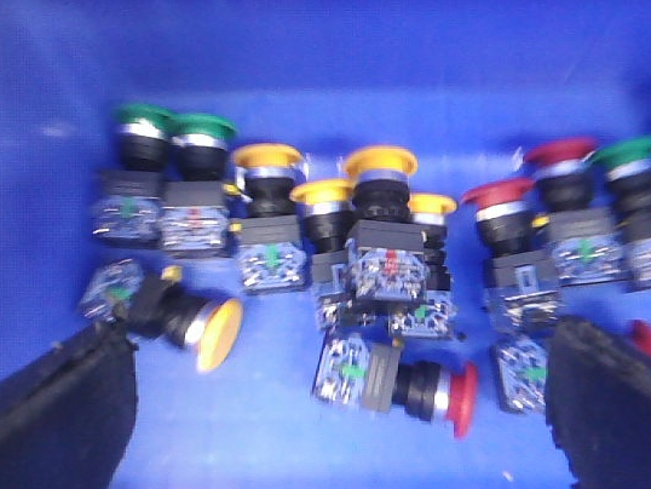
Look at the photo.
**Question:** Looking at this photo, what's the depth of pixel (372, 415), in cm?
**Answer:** 31.8

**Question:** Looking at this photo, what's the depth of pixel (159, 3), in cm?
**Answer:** 27.5

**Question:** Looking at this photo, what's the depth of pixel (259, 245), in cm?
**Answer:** 31.0

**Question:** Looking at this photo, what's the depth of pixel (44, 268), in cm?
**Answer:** 27.8

